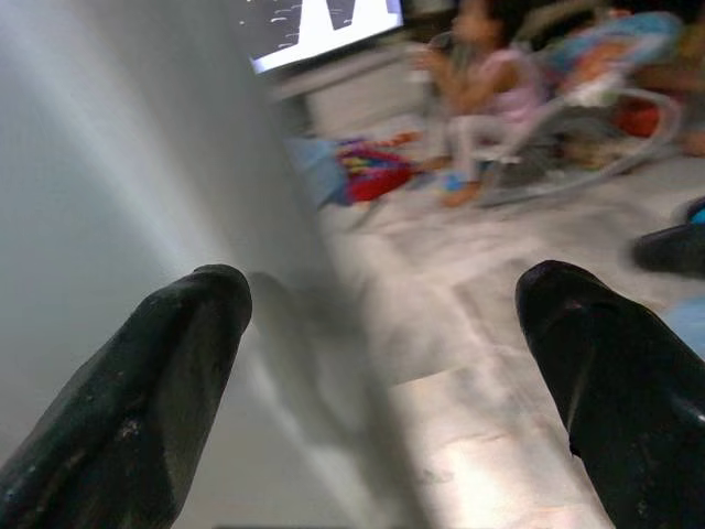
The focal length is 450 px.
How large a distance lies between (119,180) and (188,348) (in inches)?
2.20

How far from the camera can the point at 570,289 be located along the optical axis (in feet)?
0.277

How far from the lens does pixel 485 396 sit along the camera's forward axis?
3.228 ft

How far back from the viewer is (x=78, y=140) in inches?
3.91

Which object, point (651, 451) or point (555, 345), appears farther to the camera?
point (555, 345)

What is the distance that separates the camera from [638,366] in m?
0.063

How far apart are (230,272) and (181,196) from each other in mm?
26

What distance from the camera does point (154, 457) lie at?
6.3 cm

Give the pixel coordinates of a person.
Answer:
(485, 66)

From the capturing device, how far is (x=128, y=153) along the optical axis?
101 mm

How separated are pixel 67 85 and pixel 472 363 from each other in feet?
3.473

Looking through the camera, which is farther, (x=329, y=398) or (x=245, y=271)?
(x=329, y=398)

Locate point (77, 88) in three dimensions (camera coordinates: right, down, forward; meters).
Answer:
(-0.058, -0.037, 0.092)

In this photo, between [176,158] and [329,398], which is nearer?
[176,158]

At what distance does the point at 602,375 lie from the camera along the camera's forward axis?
7.0 centimetres

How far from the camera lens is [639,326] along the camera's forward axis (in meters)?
0.069

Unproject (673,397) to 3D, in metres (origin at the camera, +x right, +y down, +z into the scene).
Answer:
(0.042, 0.017, 0.058)

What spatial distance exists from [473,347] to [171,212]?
106.2 cm
